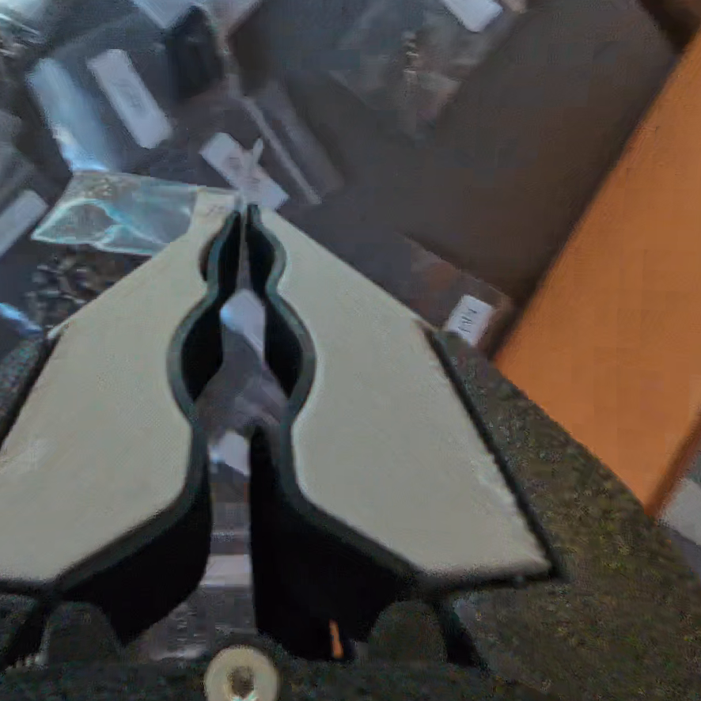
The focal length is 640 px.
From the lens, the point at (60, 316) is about 18.9 cm away.
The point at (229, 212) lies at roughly 12.8 cm from the camera.
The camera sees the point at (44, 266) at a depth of 18.4 cm.
